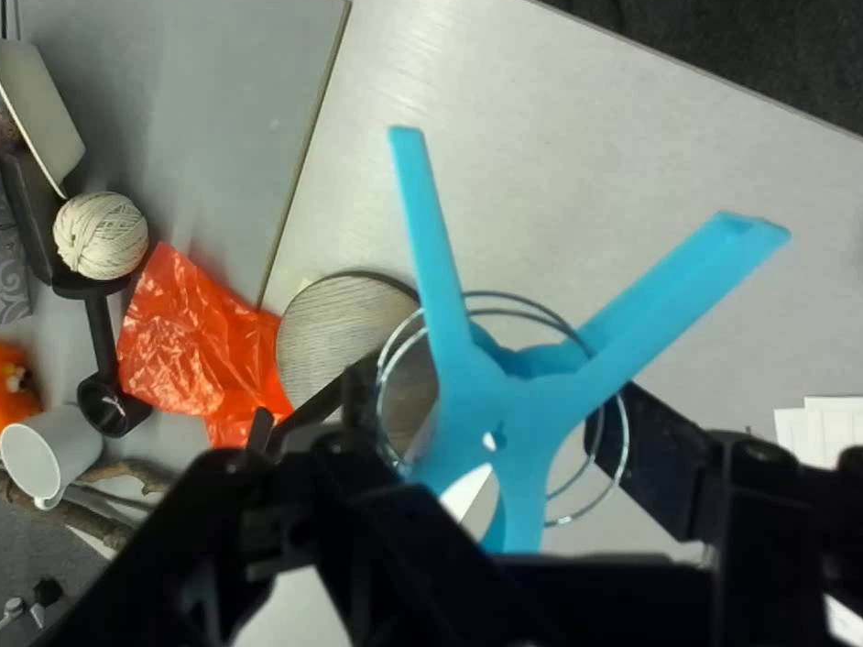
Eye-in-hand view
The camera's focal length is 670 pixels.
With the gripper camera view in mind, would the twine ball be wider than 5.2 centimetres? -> yes
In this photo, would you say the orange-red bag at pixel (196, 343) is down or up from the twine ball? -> down
